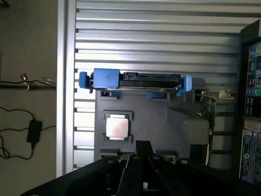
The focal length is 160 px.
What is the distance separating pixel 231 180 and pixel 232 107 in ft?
0.949

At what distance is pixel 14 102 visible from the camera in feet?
3.939

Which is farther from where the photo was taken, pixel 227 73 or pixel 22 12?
pixel 22 12

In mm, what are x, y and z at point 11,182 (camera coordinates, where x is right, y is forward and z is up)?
(-928, 1240, -646)

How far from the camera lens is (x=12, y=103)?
3.943ft

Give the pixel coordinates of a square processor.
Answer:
[117,127]

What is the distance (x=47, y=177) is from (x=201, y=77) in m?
1.348

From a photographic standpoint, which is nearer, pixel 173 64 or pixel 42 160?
pixel 173 64

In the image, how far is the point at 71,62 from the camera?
32.8 centimetres

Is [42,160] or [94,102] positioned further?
[42,160]

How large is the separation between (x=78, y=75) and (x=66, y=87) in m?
0.035

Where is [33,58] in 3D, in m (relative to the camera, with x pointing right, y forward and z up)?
(-0.729, 1.206, 0.313)

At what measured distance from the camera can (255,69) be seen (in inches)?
11.06

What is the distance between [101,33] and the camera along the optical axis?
32.5cm

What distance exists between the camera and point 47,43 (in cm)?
119.7

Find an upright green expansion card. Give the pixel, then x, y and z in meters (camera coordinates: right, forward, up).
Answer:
(210,111), at (0.124, 0.247, -0.017)

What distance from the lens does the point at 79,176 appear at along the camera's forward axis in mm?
84

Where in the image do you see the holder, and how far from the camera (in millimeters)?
[163, 118], 319 millimeters

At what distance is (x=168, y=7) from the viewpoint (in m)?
0.320

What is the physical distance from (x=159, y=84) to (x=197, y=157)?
16.7 centimetres

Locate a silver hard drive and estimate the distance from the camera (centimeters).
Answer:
(137, 79), 17.0 centimeters
